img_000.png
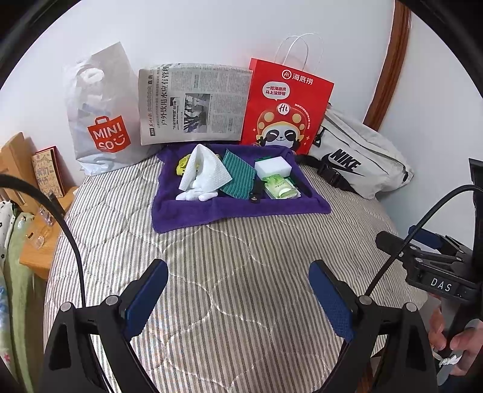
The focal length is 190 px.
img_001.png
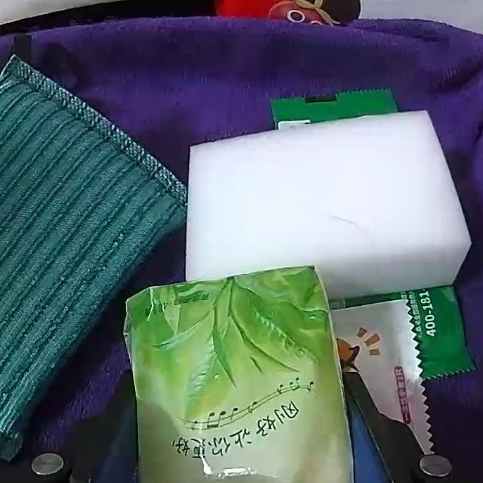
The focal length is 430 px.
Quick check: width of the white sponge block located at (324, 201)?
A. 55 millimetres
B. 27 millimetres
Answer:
A
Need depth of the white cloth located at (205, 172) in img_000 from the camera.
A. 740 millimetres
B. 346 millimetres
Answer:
B
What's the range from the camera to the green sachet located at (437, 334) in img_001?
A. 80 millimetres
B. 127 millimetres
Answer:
B
